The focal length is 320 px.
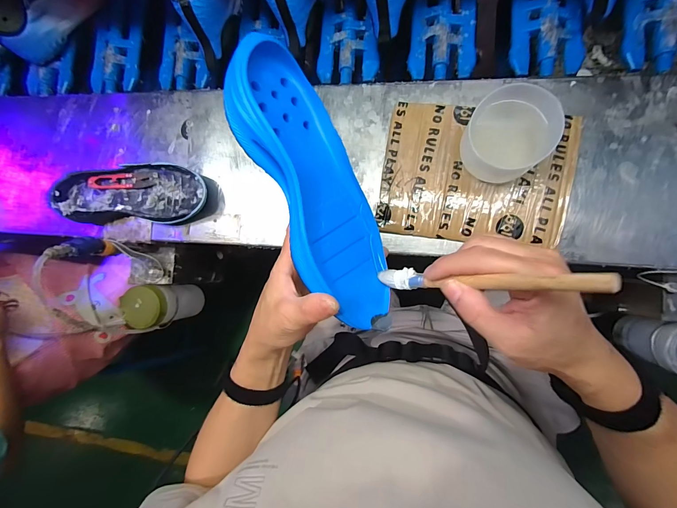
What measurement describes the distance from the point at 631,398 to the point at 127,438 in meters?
1.915

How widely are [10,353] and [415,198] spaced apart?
815mm

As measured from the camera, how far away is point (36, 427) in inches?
49.99

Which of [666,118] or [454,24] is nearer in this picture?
[666,118]

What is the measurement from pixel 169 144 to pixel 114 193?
0.115 m

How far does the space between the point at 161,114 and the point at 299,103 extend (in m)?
0.339

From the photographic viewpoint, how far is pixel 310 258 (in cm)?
27.0

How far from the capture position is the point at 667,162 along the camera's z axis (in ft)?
1.273

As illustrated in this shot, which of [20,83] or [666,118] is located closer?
[666,118]

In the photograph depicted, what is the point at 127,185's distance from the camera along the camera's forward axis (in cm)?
50.0

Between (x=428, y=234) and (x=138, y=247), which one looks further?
(x=138, y=247)

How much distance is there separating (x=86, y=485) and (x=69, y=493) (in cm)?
5.7

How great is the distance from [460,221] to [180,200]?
1.345ft

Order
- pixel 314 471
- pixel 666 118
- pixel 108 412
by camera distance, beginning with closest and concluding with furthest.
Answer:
1. pixel 314 471
2. pixel 666 118
3. pixel 108 412

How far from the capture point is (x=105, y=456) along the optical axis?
1459mm

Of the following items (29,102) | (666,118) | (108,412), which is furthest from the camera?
(108,412)

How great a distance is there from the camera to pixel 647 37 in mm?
432

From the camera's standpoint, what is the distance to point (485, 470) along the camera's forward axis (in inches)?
8.47

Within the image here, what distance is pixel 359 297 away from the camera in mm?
298

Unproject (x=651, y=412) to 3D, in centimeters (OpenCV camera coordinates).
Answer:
(22.6, 11.4, 23.0)

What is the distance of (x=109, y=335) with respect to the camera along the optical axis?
726 millimetres

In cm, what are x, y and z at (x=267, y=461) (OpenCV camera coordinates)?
(-5.9, 17.2, 26.4)

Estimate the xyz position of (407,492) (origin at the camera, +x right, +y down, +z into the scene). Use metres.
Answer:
(0.046, 0.158, 0.212)
